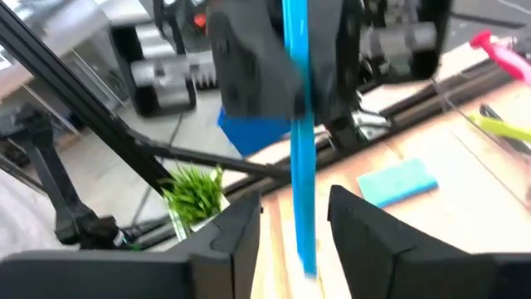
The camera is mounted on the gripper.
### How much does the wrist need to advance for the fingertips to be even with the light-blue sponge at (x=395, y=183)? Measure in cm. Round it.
Approximately 27 centimeters.

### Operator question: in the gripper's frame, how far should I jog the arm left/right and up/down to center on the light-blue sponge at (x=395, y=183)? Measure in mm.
Right: 189 millimeters, down: 138 millimeters.

